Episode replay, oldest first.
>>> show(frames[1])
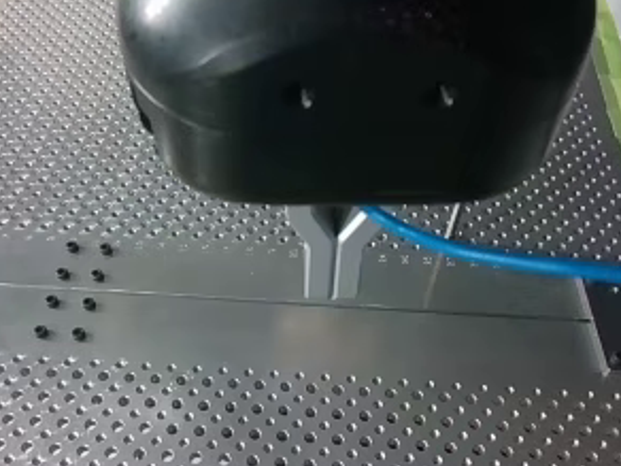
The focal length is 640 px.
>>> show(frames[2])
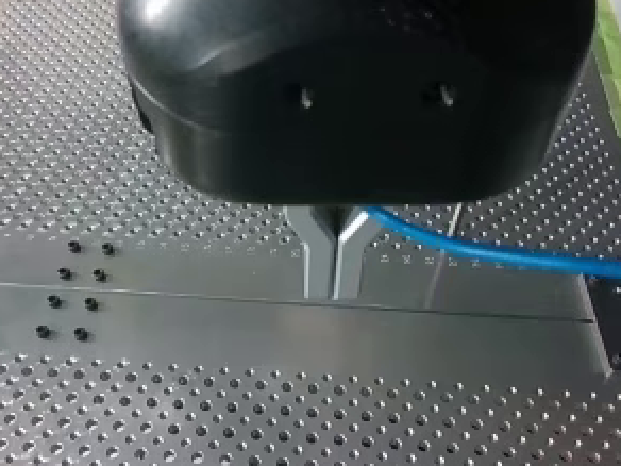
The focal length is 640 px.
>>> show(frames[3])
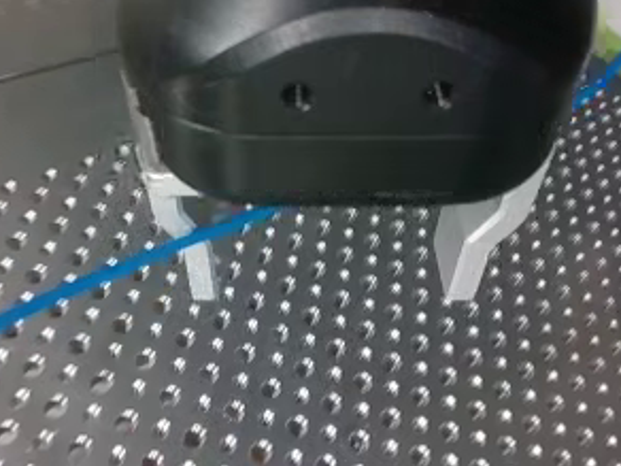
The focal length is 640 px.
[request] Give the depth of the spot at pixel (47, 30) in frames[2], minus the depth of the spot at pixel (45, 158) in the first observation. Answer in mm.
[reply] 152 mm.
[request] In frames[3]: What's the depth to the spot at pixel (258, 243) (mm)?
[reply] Approximately 330 mm.
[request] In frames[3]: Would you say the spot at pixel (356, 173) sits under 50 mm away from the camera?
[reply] No.
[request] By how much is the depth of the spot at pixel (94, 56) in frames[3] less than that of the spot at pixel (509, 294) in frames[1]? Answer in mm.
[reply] 183 mm.
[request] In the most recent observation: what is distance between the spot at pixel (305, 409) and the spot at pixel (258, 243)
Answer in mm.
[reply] Approximately 90 mm.
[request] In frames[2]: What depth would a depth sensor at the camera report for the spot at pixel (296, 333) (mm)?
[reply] Approximately 521 mm.
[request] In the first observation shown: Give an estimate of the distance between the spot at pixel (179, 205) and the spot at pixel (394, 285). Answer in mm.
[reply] Approximately 216 mm.
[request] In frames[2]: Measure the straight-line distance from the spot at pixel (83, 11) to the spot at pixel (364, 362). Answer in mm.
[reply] Approximately 603 mm.
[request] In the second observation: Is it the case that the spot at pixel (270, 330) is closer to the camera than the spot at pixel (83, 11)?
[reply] Yes.
